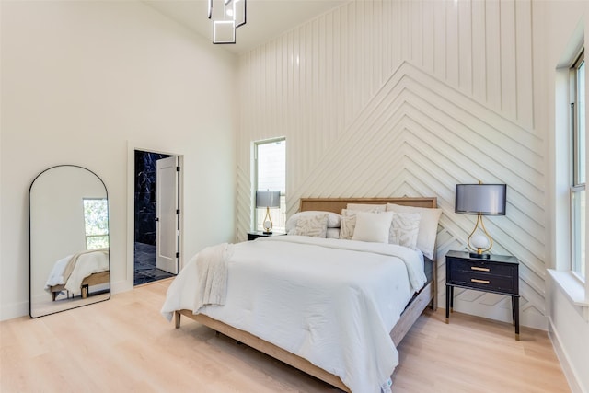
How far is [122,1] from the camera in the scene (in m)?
3.71

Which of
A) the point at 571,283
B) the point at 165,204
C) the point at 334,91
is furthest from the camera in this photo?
the point at 165,204

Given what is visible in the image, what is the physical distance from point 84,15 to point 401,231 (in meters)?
4.63

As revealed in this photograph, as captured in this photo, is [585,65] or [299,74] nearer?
[585,65]

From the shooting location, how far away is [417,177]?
10.9 feet

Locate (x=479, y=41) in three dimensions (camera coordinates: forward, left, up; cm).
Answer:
(293, -200, 167)

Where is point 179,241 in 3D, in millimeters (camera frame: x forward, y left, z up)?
(4516, 1926, -752)

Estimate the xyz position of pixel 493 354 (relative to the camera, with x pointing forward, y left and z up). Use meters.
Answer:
(2.18, -1.61, -1.28)

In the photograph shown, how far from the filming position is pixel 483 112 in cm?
290

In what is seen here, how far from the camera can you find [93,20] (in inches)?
136

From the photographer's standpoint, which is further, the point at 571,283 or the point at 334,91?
the point at 334,91

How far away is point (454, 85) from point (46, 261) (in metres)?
5.03

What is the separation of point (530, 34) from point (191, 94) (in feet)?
14.8

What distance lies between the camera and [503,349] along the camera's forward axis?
227 cm

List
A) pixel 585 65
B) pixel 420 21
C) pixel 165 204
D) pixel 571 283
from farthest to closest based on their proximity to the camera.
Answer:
pixel 165 204
pixel 420 21
pixel 571 283
pixel 585 65

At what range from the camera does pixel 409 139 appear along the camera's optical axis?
3373mm

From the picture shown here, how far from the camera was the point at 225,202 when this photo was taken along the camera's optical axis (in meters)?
5.16

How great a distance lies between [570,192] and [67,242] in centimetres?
512

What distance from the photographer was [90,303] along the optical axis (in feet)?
10.7

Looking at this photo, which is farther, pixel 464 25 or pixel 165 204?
pixel 165 204

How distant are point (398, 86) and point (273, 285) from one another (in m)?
2.95

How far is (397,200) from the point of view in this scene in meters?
3.43

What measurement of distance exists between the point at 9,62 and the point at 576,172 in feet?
18.1
